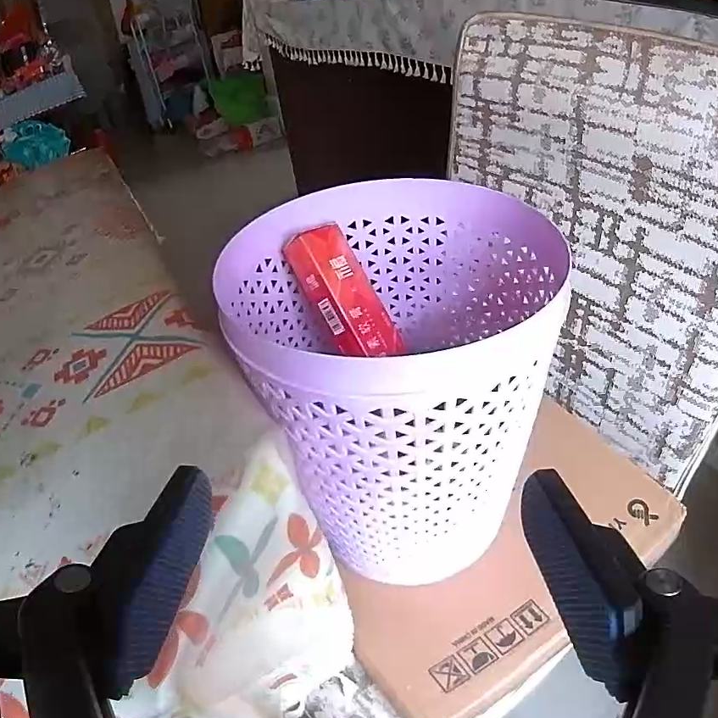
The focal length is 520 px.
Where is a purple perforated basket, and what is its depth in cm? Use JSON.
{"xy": [409, 448], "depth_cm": 25.4}
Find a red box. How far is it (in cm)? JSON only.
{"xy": [325, 265], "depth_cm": 34.9}
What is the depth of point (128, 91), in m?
3.891
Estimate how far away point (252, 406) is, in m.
0.248
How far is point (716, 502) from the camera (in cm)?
88.1
